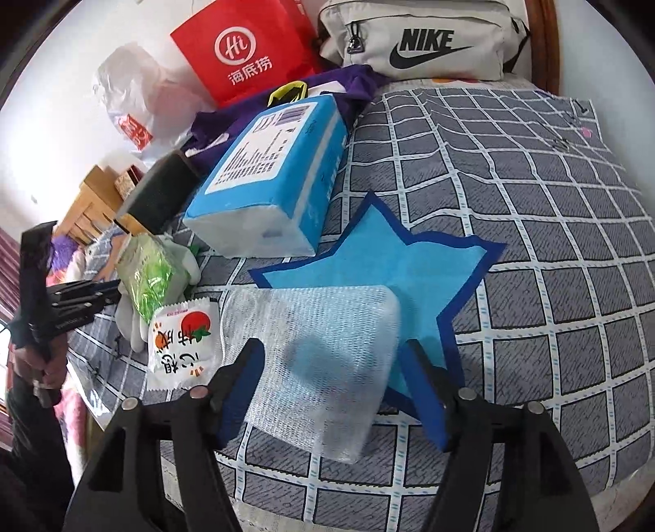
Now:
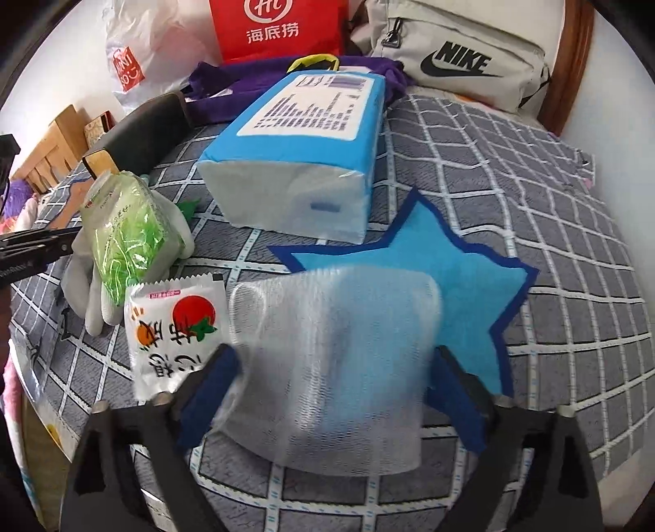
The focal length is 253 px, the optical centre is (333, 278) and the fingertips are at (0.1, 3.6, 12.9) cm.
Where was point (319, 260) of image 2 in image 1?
[280, 276]
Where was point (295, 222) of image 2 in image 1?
[263, 248]
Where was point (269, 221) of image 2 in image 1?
[249, 250]
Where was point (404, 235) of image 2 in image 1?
[351, 240]
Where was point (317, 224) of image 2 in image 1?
[278, 246]
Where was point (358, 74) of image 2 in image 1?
[308, 100]
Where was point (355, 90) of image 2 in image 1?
[295, 122]
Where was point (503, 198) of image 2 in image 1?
[460, 178]
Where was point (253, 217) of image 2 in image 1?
[234, 250]
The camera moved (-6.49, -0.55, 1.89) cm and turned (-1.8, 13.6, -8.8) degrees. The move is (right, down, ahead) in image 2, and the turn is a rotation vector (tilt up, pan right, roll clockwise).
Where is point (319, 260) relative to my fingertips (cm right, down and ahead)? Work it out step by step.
Match in image 1: (280, 276)
Lens distortion: small
With the camera's turn undone = (280, 276) rotated by (1.8, -13.6, 8.8) degrees = (215, 254)
Parallax in x = 215 - 319 = -104 px
Pixels from centre = 215 - 333 = -118 px
Depth = (focal length · move right - pixels from centre · move ahead) / parallax = (253 · (-6.49) - (-118) · 1.89) / (-104) = (-1641.97 - (-223.02)) / (-104) = -1418.95 / (-104) = 13.6 cm
Right of the camera = (x - centre x) · depth / focal length = (319 - 333) · 13.6 / 253 = -0.8 cm
Down from the camera = (y - centre y) · depth / focal length = (260 - 278) · 13.6 / 253 = -1.0 cm
From the fingertips = (right, down, depth) - fingertips = (-0.8, -1.0, 13.6) - (0.1, 3.6, 12.9) = (-0.9, -4.6, 0.7) cm
Is that point where the fingertips would close? no
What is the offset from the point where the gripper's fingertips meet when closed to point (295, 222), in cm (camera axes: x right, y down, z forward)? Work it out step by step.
Match in image 1: (263, 248)
Lens distortion: small
With the camera's turn undone = (263, 248) rotated by (1.8, -13.6, 8.8) degrees = (199, 220)
Parallax in x = 199 - 295 = -96 px
Pixels from centre = 199 - 333 = -134 px
Depth = (focal length · move right - pixels from centre · move ahead) / parallax = (253 · (-6.49) - (-134) · 1.89) / (-96) = (-1641.97 - (-253.26)) / (-96) = -1388.71 / (-96) = 14.5 cm
Right of the camera = (x - centre x) · depth / focal length = (295 - 333) · 14.5 / 253 = -2.2 cm
Down from the camera = (y - centre y) · depth / focal length = (222 - 278) · 14.5 / 253 = -3.2 cm
From the fingertips = (right, down, depth) - fingertips = (-2.2, -3.2, 14.5) - (0.1, 3.6, 12.9) = (-2.3, -6.8, 1.6) cm
Is that point where the fingertips would close? no
